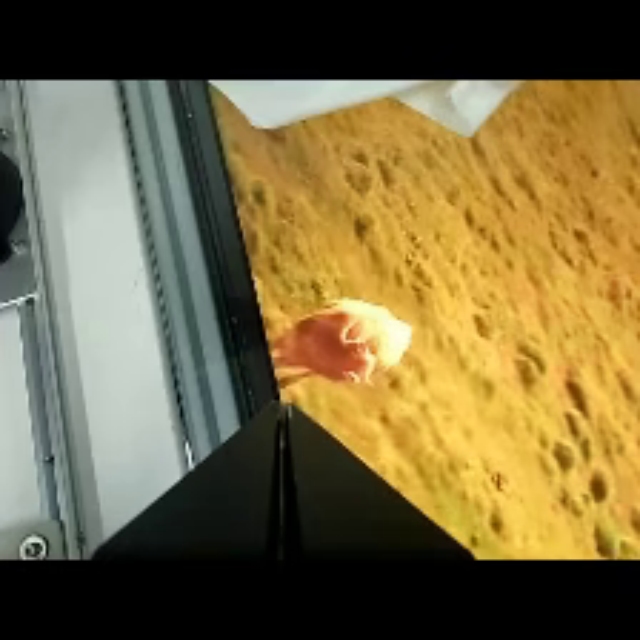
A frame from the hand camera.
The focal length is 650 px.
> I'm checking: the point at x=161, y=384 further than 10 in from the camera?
yes
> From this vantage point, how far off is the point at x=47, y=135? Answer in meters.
0.607 m
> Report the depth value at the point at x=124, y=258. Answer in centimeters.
54.9 cm
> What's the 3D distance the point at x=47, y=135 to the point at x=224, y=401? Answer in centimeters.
31.5 cm
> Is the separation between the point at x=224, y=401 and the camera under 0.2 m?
no
